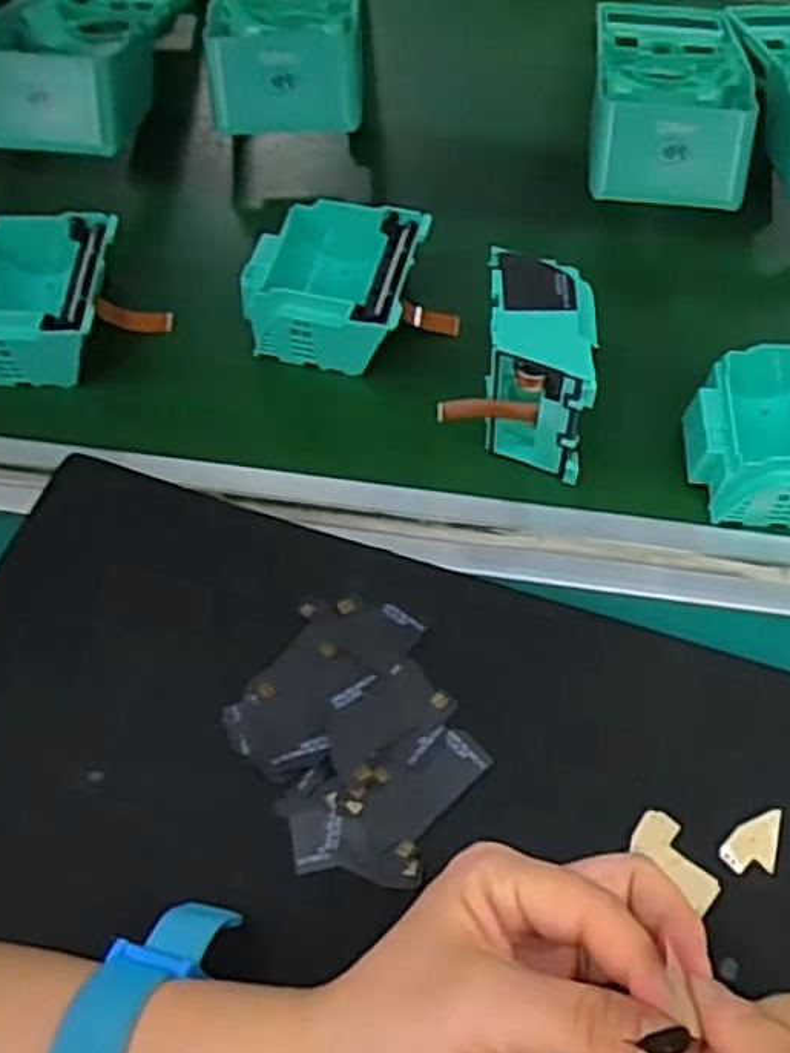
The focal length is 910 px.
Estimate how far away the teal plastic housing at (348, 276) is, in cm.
44.2
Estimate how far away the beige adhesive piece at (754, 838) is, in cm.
32.0
